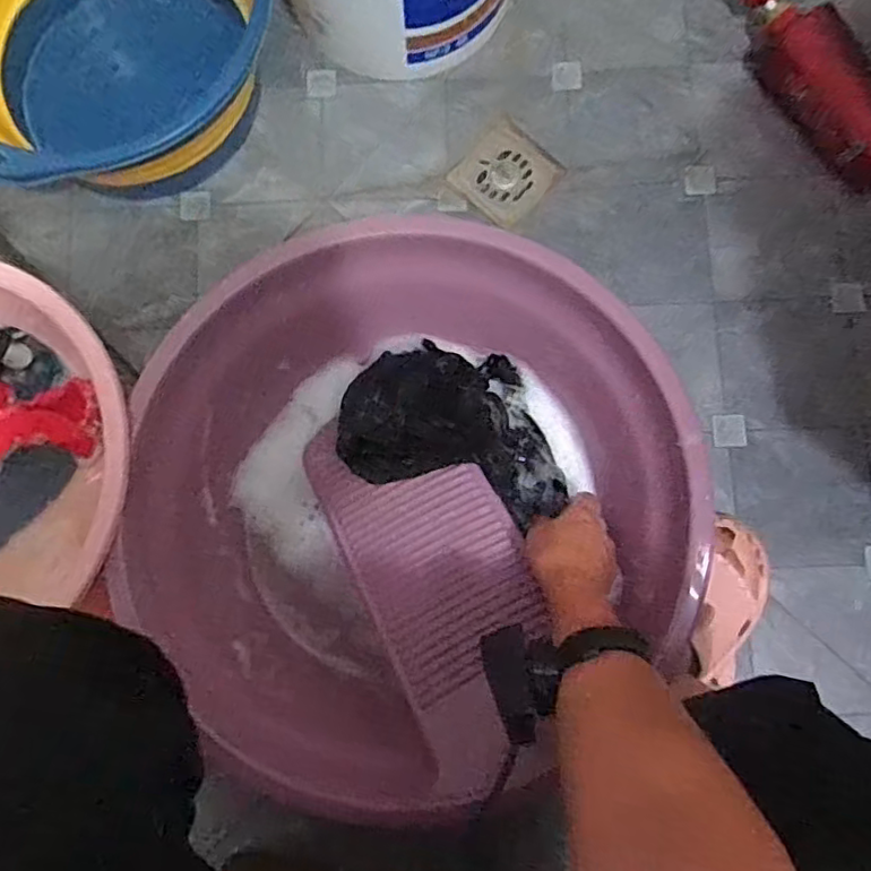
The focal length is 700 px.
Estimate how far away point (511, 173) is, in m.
0.807
